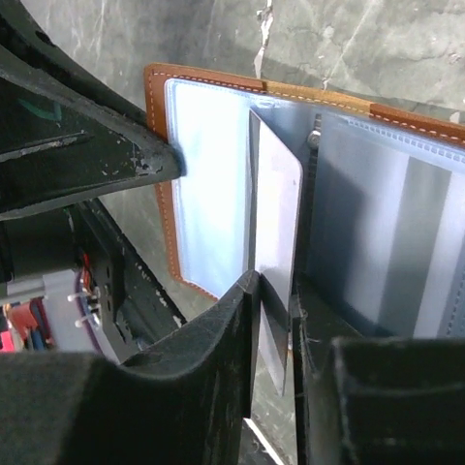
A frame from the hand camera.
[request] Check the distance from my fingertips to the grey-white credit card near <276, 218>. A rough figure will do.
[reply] about 3 cm
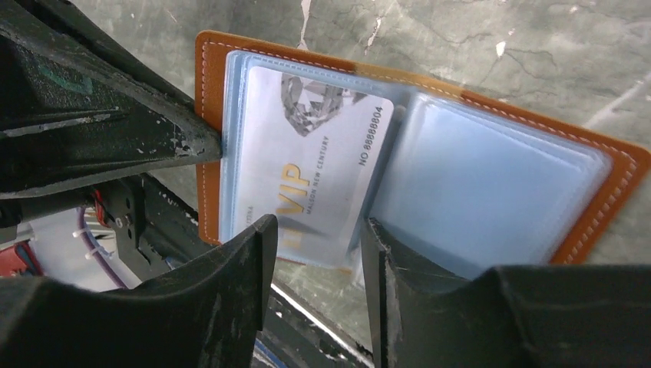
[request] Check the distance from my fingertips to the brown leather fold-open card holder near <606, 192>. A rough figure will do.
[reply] about 10 cm
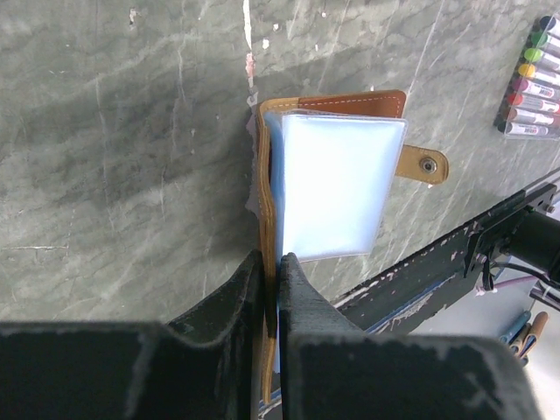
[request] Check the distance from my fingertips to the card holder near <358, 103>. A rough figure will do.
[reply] about 10 cm
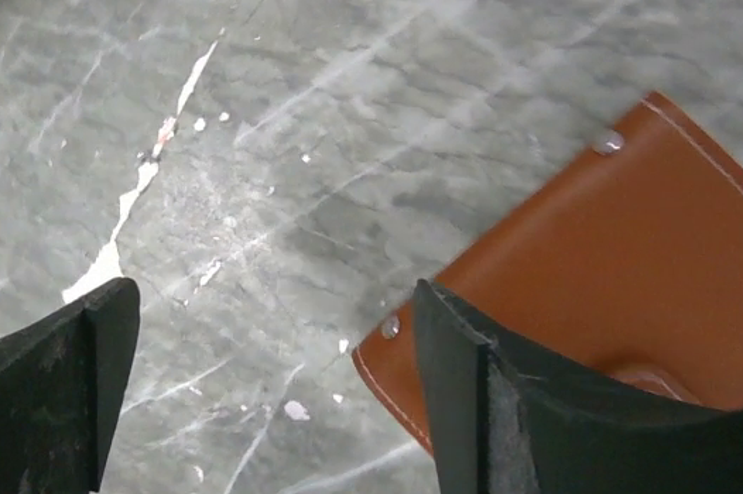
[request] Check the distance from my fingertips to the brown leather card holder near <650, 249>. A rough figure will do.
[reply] about 9 cm
